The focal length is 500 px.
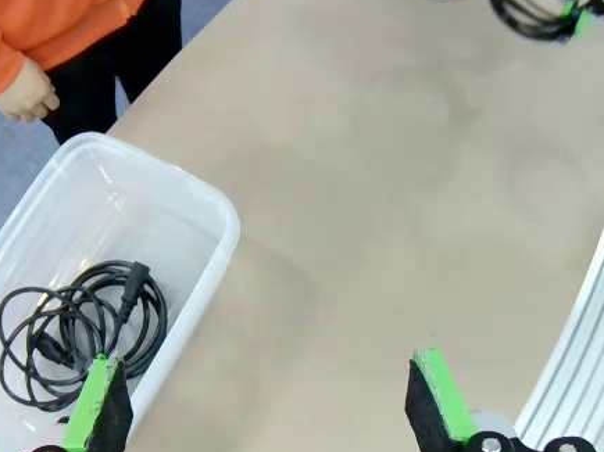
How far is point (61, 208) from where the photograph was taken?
49.6cm

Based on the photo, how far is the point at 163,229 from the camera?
1.829 ft

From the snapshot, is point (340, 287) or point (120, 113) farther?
point (120, 113)

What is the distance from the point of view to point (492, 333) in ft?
1.715

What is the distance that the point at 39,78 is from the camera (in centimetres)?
66.9

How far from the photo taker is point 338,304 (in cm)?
53.5

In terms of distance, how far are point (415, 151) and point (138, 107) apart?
0.359 m

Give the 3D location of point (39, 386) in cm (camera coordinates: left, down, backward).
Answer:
(29.0, 17.8, -48.7)

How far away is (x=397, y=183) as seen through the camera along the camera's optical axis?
58.3cm

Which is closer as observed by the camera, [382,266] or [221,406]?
[221,406]

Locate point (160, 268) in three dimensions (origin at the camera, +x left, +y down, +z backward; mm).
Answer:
(157, 47, -543)

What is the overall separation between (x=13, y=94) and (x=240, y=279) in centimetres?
45.3

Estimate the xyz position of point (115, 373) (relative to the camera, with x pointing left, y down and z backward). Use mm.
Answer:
(50, 40, -125)

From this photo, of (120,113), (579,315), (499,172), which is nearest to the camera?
(499,172)

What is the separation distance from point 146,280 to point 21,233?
0.141 metres

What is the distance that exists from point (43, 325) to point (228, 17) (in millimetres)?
482

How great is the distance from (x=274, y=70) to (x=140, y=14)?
0.374 m

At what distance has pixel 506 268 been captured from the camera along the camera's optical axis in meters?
0.548

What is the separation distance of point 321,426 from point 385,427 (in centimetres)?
6.7

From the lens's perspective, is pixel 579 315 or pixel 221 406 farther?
pixel 579 315

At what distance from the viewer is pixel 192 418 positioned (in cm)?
49.1

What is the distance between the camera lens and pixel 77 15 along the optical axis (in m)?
0.669

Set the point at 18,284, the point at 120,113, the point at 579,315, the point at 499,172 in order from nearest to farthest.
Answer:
the point at 18,284, the point at 499,172, the point at 579,315, the point at 120,113
